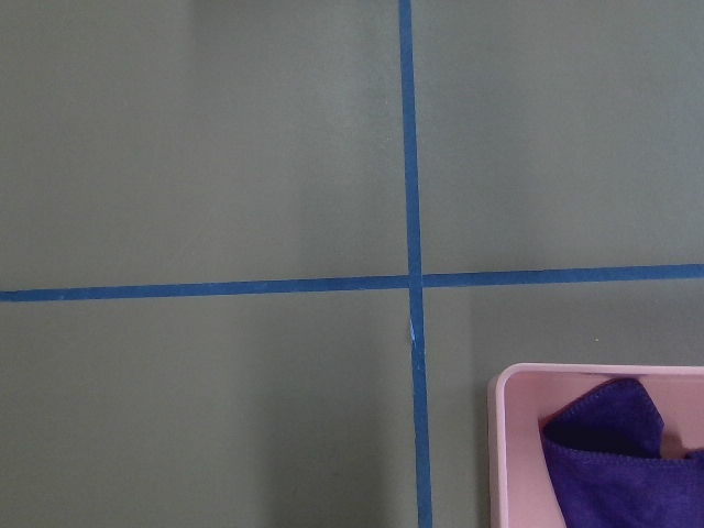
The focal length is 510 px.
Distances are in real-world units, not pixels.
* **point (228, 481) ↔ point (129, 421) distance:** 0.091 meters
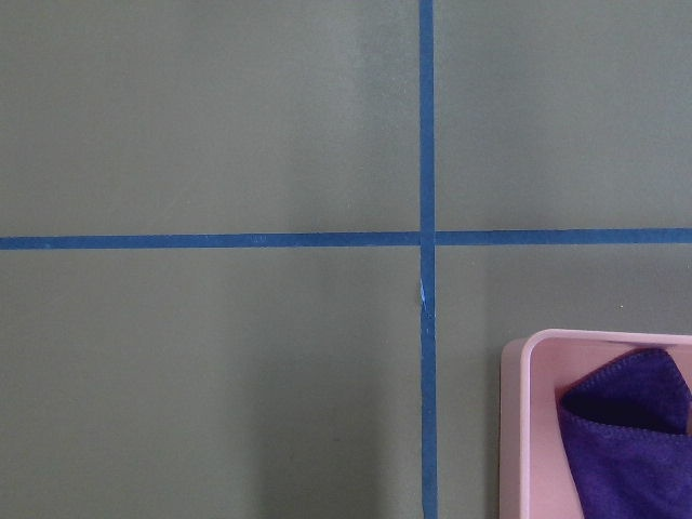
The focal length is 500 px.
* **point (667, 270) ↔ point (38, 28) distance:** 0.508 meters
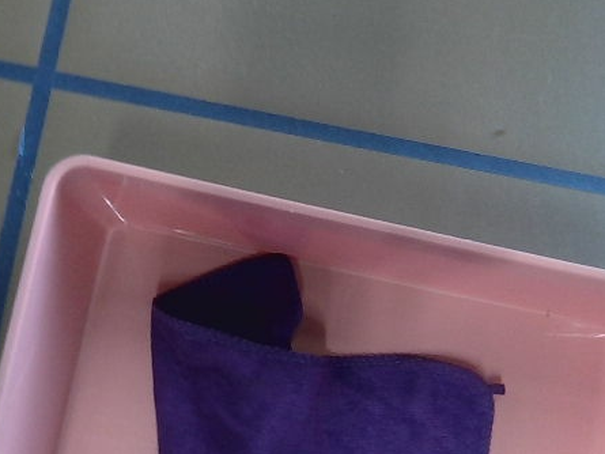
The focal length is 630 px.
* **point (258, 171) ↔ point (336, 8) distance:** 0.107 meters
